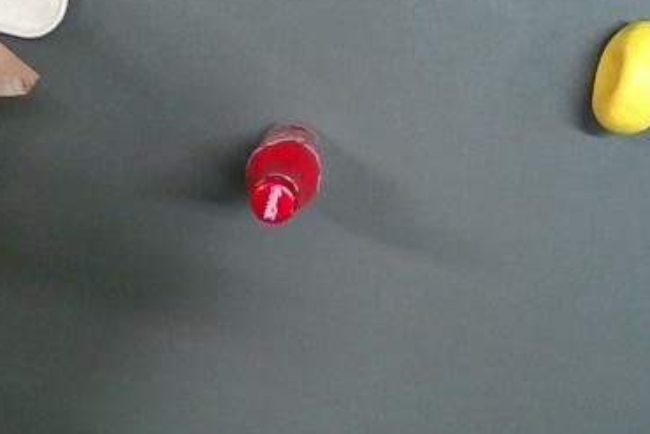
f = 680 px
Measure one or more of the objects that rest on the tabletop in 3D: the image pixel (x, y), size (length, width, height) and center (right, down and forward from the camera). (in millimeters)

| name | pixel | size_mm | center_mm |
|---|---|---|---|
| red bottle | [283, 173] | [45, 45, 191] | [-25, -44, 490] |

